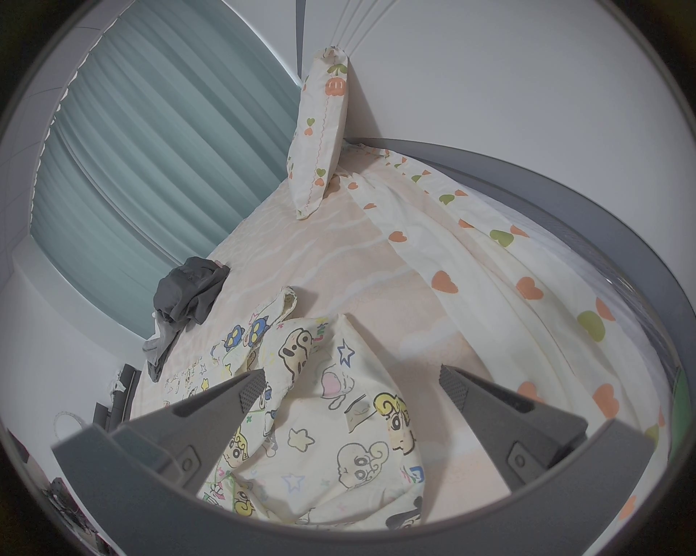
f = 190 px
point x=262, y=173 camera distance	117.7 cm
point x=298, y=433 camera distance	12.5 cm
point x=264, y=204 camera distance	90.7 cm
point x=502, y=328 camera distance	10.2 cm
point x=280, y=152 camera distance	114.8 cm
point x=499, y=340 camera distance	10.0 cm
